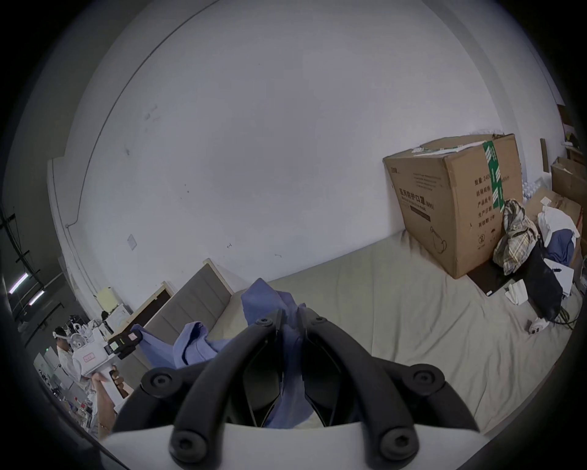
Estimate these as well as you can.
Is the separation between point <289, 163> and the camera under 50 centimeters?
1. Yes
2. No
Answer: 2.
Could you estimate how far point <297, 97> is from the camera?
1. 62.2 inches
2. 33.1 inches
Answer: 2.
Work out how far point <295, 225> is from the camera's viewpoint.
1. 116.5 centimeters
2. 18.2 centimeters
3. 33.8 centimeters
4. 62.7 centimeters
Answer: 1.
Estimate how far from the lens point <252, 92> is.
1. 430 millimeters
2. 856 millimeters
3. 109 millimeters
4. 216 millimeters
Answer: 2.
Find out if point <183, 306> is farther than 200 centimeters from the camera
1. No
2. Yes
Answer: 1.
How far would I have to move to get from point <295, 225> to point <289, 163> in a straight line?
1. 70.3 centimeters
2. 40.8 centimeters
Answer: 2.
